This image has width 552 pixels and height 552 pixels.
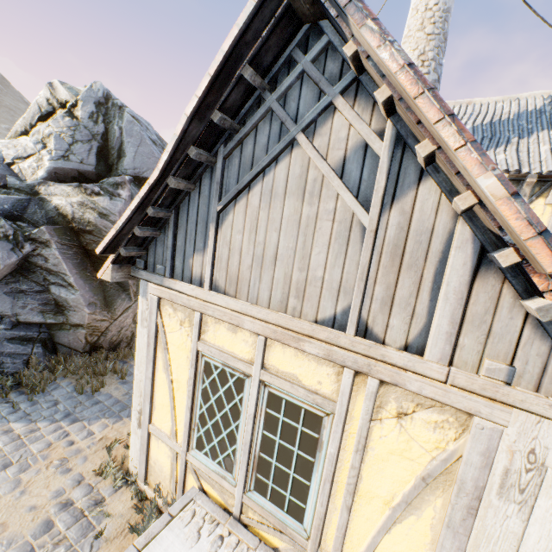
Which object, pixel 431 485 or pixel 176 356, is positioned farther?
pixel 176 356

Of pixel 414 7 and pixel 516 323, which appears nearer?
pixel 516 323

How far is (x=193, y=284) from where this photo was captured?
3.17 m

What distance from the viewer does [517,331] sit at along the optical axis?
5.72 ft

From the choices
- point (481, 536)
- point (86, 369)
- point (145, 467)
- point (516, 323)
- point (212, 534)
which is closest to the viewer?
point (516, 323)

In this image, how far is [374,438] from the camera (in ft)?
7.29

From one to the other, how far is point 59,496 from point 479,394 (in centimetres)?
510

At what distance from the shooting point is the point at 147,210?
9.91 ft

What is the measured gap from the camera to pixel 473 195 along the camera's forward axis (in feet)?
5.14

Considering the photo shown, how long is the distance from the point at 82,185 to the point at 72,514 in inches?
258

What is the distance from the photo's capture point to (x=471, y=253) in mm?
1801

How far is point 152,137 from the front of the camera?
330 inches

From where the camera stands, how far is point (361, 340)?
219 centimetres

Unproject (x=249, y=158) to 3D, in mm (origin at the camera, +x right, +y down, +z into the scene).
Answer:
(-253, -1133, 2656)

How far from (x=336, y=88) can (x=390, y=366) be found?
2.18 metres

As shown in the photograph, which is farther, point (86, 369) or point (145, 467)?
point (86, 369)

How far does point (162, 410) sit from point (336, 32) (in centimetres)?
437

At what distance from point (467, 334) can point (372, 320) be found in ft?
2.06

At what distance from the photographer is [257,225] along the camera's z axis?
267 cm

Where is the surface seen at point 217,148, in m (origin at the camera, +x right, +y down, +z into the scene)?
(-0.59, -1.29, 2.79)

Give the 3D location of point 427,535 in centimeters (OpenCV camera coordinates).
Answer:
(114, 195, 208)

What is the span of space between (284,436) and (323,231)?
6.50 ft

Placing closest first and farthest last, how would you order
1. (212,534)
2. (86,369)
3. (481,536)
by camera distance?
(481,536), (212,534), (86,369)
